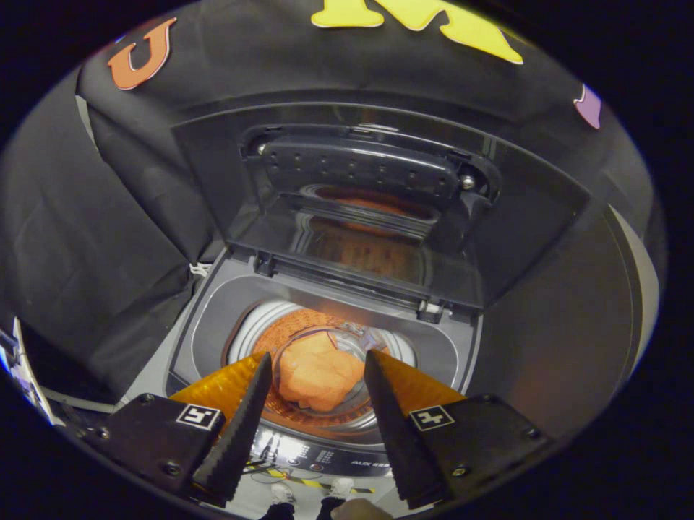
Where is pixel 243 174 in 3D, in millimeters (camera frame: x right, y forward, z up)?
(-93, 186, 92)

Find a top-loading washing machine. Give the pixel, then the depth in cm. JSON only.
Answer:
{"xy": [202, 318], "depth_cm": 25.4}

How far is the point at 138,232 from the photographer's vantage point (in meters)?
0.626

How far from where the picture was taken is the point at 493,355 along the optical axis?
0.225m

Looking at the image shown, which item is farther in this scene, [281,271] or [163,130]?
[163,130]

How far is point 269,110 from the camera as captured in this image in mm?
128

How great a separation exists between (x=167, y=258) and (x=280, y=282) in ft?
2.881

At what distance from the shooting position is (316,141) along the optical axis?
0.145m

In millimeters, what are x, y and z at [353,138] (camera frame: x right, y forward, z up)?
(6, 140, 96)

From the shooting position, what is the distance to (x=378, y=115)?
12.3 cm

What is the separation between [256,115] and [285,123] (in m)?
0.025

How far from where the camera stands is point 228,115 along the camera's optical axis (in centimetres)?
13.2

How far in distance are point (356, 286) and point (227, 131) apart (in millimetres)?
241

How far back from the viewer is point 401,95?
0.313 m

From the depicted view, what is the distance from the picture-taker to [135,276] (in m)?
0.707

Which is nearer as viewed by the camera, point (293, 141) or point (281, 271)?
point (293, 141)

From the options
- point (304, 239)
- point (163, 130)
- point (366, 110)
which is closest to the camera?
point (366, 110)

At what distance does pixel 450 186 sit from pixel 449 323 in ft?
0.592
